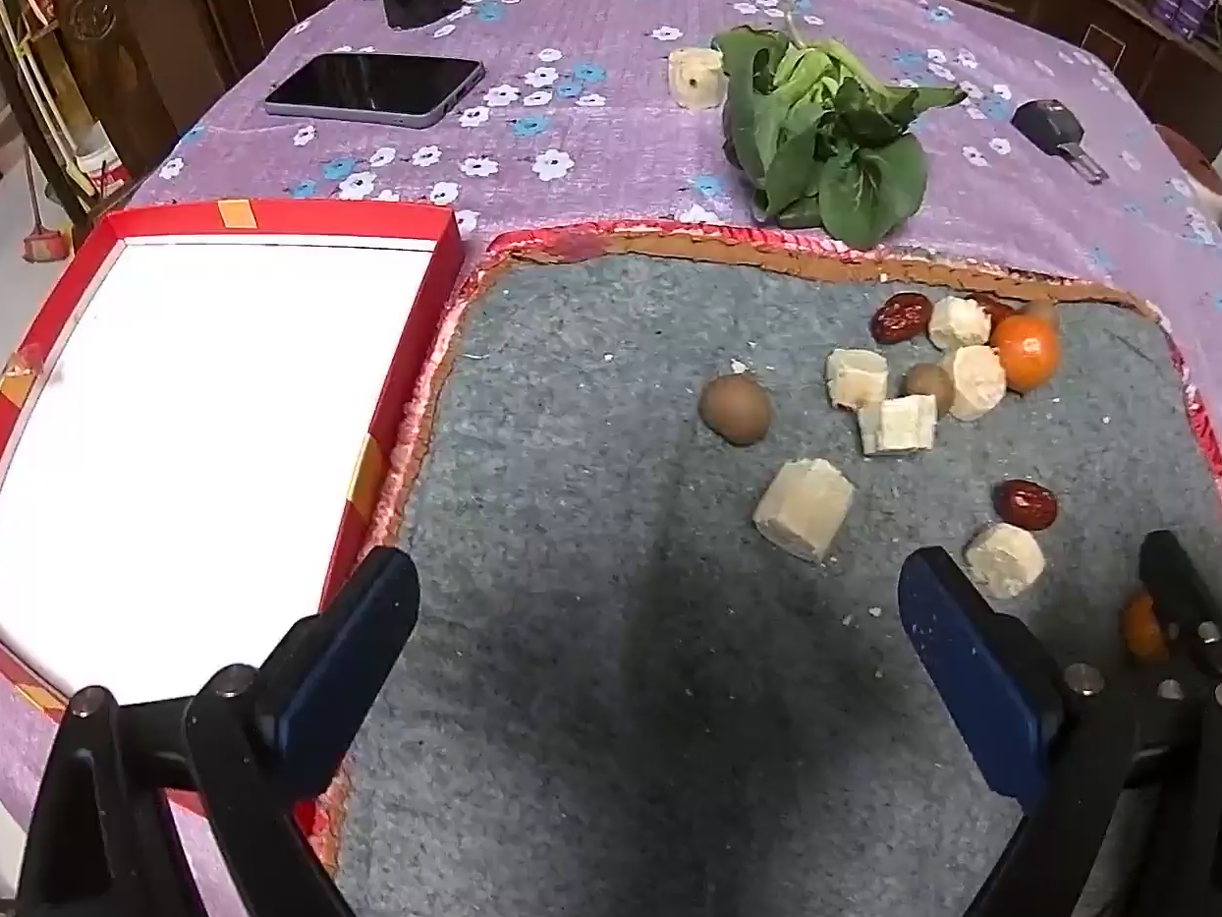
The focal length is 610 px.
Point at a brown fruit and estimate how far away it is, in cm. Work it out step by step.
Pixel: (736, 408)
Opposite edges: (709, 380), (766, 437)
Apparent size = √((766 - 709)² + (437 - 380)²) = 81 px
Actual size ≈ 2.9 cm
Distance from the camera = focal length × actual size / apparent size = 610 × 2.9 / 81 = 21.8 cm
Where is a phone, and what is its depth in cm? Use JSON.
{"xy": [372, 90], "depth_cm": 34.4}
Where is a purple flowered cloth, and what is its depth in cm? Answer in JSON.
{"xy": [608, 10], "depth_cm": 43.3}
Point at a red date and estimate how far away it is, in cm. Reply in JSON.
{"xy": [1026, 503], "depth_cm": 19.7}
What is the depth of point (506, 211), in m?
0.288
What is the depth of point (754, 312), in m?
0.255
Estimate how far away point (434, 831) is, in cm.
13.8
